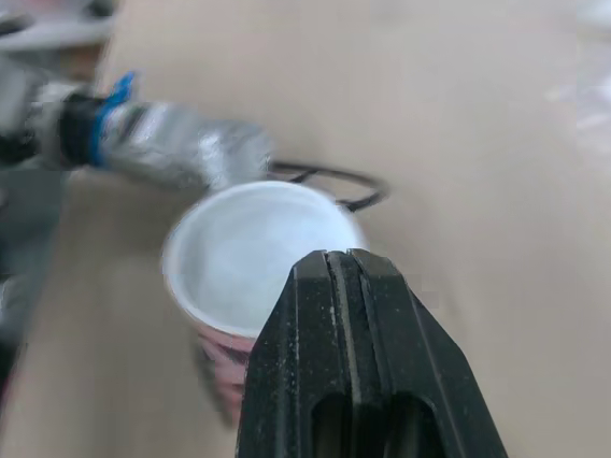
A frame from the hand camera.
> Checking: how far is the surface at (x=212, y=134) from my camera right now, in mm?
approx. 279 mm
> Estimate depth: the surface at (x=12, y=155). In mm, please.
approx. 293 mm
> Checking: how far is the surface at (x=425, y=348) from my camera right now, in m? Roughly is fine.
approx. 0.06 m
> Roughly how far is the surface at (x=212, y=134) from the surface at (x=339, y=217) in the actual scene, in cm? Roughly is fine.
approx. 14 cm
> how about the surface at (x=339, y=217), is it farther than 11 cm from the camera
yes
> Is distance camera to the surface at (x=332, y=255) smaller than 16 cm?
yes
